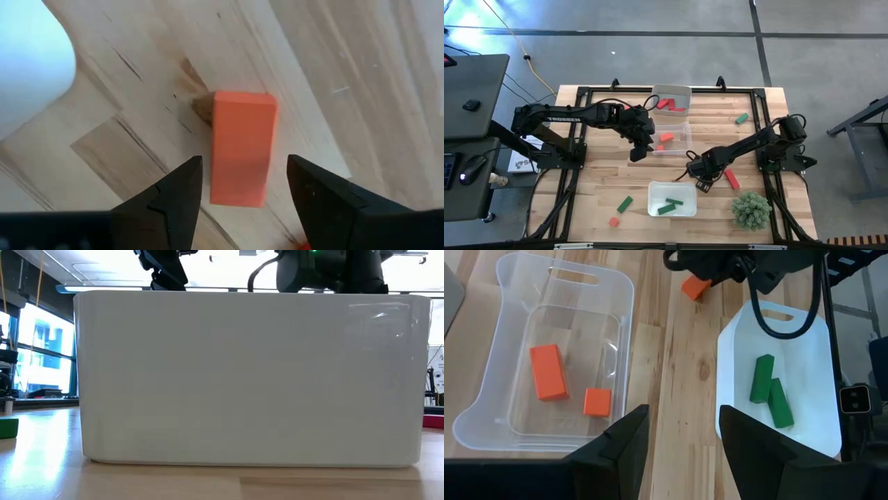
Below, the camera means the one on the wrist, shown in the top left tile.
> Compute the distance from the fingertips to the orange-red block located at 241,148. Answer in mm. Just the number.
8
